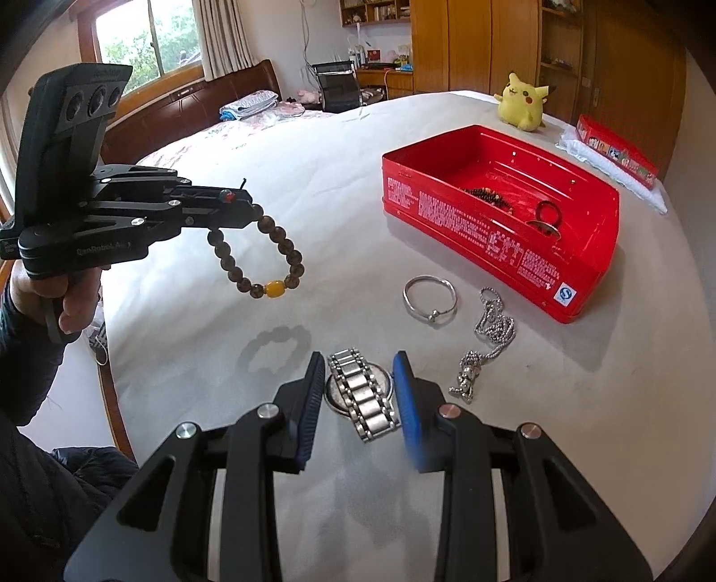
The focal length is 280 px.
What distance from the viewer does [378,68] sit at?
7.044ft

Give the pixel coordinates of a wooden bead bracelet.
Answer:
(257, 255)

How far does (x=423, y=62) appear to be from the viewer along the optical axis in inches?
67.04

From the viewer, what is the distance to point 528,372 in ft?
0.573

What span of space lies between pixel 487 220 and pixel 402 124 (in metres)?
0.449

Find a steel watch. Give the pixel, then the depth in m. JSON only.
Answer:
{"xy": [362, 398], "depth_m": 0.105}

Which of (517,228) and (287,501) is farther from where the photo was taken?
(517,228)

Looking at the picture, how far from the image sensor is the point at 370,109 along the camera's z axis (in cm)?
63.2

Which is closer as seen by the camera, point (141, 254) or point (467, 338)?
point (141, 254)

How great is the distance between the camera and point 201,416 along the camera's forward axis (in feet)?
0.556

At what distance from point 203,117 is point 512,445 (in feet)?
9.041

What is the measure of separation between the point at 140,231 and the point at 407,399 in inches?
5.30

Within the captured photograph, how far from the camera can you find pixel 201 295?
0.811ft

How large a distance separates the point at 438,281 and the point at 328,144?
0.381 m

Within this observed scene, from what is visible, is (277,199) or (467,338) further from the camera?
(277,199)

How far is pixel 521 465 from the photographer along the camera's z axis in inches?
2.16

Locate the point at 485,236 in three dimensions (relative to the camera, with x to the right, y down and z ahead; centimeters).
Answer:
(11.1, -5.0, 22.1)

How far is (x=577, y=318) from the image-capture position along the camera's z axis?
196mm

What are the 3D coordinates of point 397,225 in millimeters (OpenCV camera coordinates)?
(41, -74, 292)

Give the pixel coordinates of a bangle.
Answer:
(429, 297)
